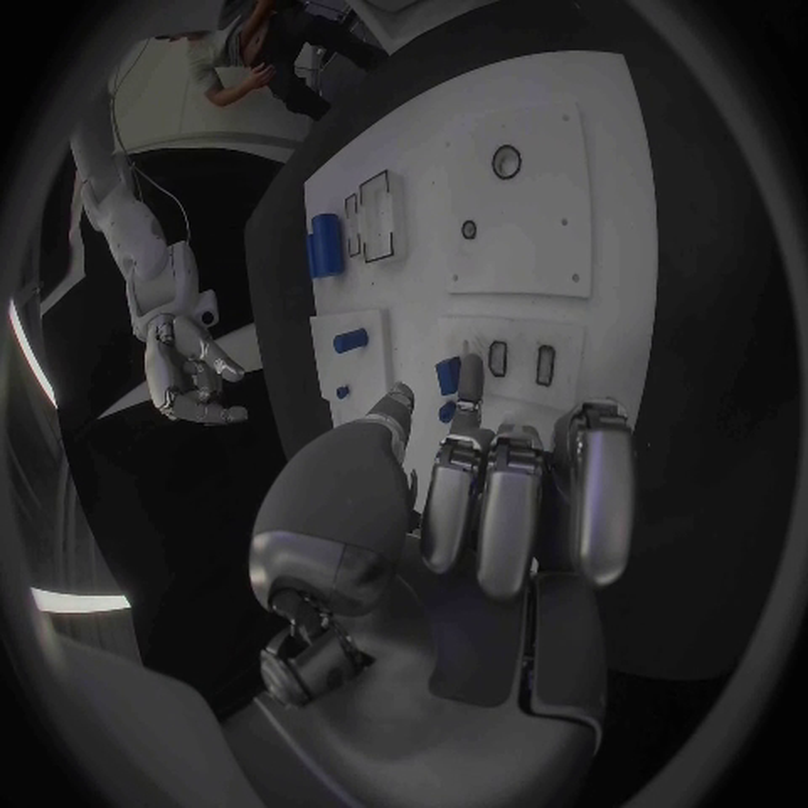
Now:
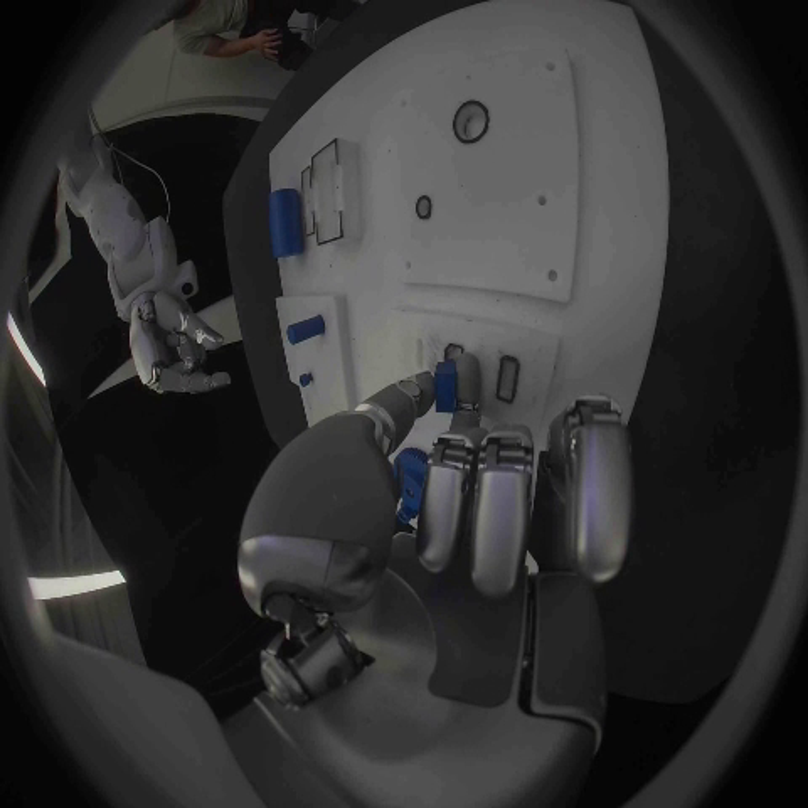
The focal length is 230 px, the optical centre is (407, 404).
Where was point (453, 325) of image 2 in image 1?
[497, 326]
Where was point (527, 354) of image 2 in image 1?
[560, 343]
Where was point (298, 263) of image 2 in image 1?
[337, 283]
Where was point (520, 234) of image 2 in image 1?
[550, 248]
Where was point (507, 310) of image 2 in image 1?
[540, 310]
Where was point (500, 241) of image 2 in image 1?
[534, 255]
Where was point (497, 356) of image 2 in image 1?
[536, 346]
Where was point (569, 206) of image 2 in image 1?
[585, 224]
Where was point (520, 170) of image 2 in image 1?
[547, 199]
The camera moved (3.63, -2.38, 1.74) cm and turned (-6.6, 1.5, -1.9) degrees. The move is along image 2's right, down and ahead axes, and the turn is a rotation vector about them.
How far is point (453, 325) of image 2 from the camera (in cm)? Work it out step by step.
Same point in image 1: (497, 326)
Lens distortion: too large to triangulate
Depth ≈ 13.9 cm
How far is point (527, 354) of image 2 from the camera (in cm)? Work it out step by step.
Same point in image 1: (560, 343)
Lens distortion: too large to triangulate
Depth ≈ 11.5 cm
